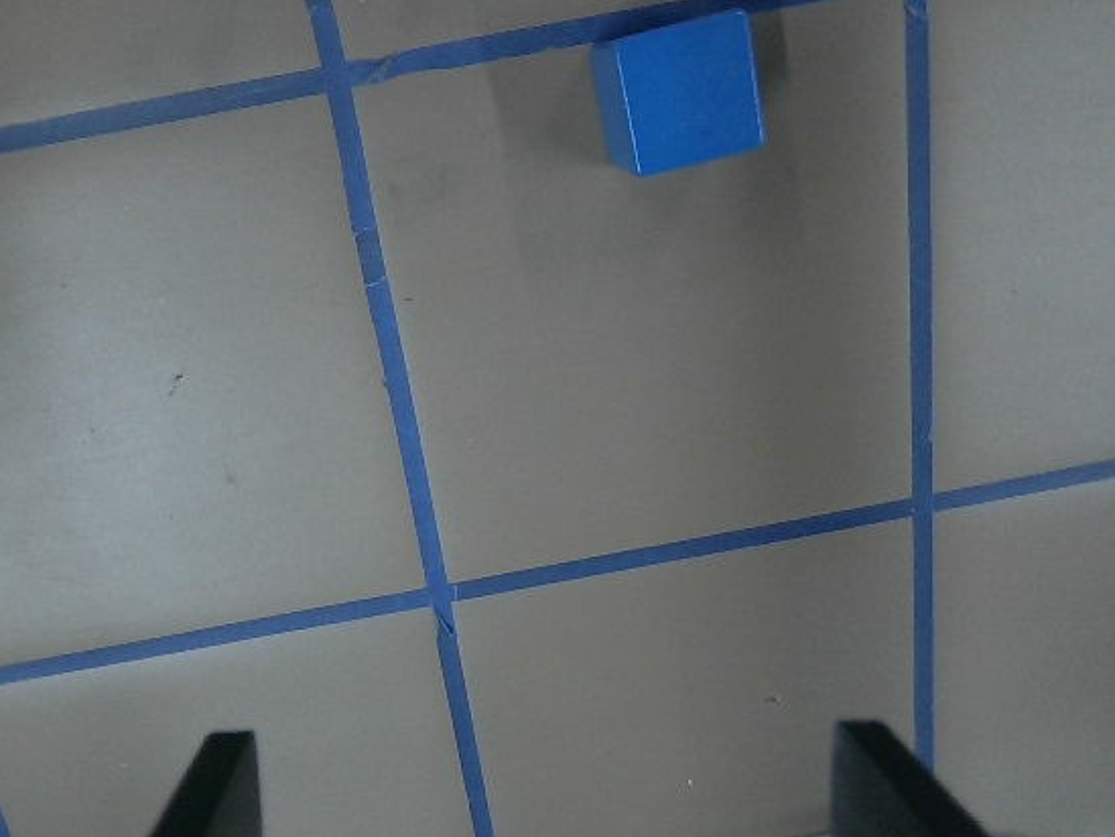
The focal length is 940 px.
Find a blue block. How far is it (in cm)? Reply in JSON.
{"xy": [675, 86], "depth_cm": 34.3}
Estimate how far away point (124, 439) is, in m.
0.42
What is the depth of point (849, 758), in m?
0.14
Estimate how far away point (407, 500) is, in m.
0.44
